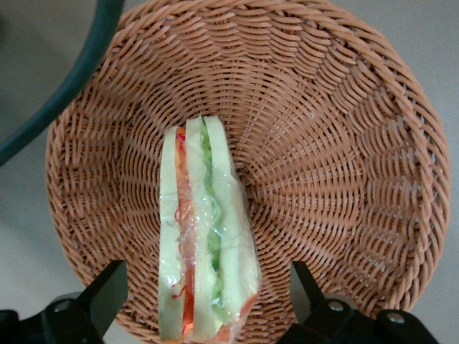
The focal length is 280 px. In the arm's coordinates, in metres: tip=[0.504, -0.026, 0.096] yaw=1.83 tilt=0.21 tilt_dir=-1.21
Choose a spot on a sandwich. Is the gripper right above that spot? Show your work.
Sandwich: pixel (204, 243)
Going straight down, the gripper lands at: (210, 264)
Error right in the image ≈ -0.001 m
Error up in the image ≈ 0.016 m
Image right, in the arm's axes = (cos(yaw), sin(yaw)) = (cos(1.83), sin(1.83)) = (-0.256, 0.967)
Image up, in the arm's axes = (-sin(yaw), cos(yaw)) = (-0.967, -0.256)
Move = error right × image right + error up × image up = -0.001 × (-0.256, 0.967) + 0.016 × (-0.967, -0.256) = (-0.015, -0.005) m
Goal = tip + move = (0.504, -0.026) + (-0.015, -0.005) = (0.489, -0.031) m
Distance to move = √((-0.015)² + (-0.005)²) = 0.016 m
Lined up (within 0.02 m)? 0.016 < 0.02, so yes
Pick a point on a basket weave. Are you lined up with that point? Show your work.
Basket weave: pixel (337, 158)
Going straight down, the gripper lands at: (210, 264)
Error right in the image ≈ 0.080 m
Error up in the image ≈ 0.054 m
Image right, in the arm's axes = (cos(yaw), sin(yaw)) = (cos(1.83), sin(1.83)) = (-0.256, 0.967)
Image up, in the arm's axes = (-sin(yaw), cos(yaw)) = (-0.967, -0.256)
Move = error right × image right + error up × image up = 0.080 × (-0.256, 0.967) + 0.054 × (-0.967, -0.256) = (-0.073, 0.064) m
Goal = tip + move = (0.504, -0.026) + (-0.073, 0.064) = (0.431, 0.038) m
Distance to move = √((-0.073)² + 0.064²) = 0.097 m
Lined up (within 0.02 m)? 0.097 ≥ 0.02, so no
